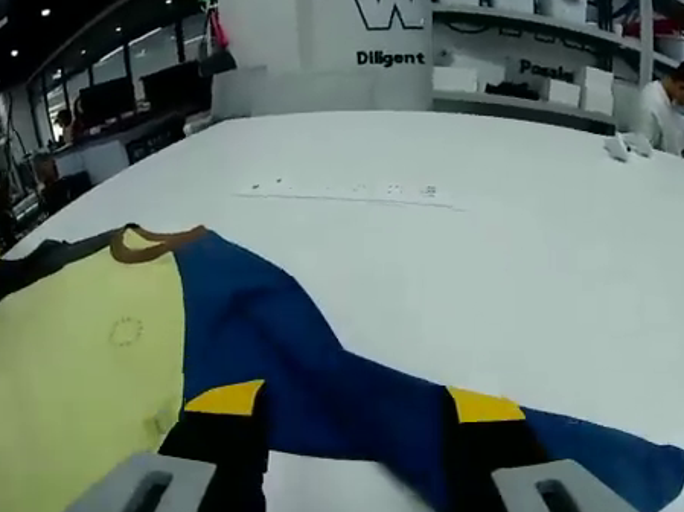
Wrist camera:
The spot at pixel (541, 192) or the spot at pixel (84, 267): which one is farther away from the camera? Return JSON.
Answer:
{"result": "spot at pixel (541, 192)"}
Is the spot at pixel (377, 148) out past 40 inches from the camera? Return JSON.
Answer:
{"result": false}
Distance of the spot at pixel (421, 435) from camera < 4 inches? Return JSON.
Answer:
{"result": false}
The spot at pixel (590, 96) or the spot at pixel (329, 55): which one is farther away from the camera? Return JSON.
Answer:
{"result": "spot at pixel (329, 55)"}
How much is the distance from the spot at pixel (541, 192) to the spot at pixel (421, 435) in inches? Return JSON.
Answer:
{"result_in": 13.9}
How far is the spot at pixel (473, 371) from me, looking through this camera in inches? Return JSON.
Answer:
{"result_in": 6.5}
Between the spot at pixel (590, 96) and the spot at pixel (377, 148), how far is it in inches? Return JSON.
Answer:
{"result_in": 76.3}
